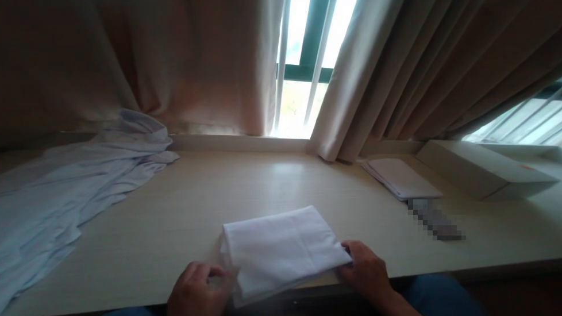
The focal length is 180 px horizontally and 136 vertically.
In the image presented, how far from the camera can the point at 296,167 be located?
0.790m

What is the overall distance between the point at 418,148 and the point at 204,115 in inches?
39.83

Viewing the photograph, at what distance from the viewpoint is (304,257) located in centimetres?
35.9

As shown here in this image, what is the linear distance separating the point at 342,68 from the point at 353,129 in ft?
0.848

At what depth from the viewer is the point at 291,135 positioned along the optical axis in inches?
33.02

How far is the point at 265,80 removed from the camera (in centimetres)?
62.3

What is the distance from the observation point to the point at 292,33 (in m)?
1.159

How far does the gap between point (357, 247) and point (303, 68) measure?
781mm

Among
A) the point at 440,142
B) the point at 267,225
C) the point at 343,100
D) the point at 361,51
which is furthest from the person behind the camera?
the point at 440,142

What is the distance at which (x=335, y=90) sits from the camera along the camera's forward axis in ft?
1.993

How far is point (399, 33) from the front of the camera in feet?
1.466

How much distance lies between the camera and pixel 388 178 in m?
0.646

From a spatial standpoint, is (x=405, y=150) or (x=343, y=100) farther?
(x=405, y=150)

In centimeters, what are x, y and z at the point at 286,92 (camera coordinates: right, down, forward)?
(2.8, -42.3, 88.6)

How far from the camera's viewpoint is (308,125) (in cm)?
82.1

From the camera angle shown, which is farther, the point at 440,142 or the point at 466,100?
the point at 440,142

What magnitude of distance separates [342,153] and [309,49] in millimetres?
510

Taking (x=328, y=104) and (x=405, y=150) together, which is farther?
(x=405, y=150)

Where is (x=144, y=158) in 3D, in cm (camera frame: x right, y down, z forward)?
(-45.5, 0.2, 63.3)

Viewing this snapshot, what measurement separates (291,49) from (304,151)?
3.396 feet

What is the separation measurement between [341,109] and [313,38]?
1.067 ft

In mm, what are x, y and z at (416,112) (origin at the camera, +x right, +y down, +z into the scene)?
(561, -250, 730)

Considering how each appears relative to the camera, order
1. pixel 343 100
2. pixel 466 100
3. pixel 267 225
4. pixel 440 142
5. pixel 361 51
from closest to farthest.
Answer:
pixel 267 225, pixel 361 51, pixel 343 100, pixel 466 100, pixel 440 142
